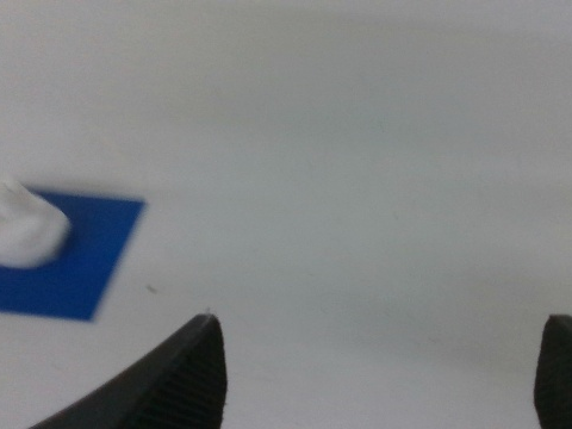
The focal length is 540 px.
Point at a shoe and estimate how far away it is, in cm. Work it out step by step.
Position in the image: (12, 227)
Endpoints: (13, 267), (21, 184)
Size in pixels = √((21 - 13)² + (267 - 184)²) = 83 px
Real size ≈ 5.6 cm
Distance = focal length · real size / size in pixels = 540 · 5.6 / 83 = 36.4 cm
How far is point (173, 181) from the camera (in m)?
0.42
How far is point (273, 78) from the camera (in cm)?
52.8
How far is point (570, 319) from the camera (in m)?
0.12
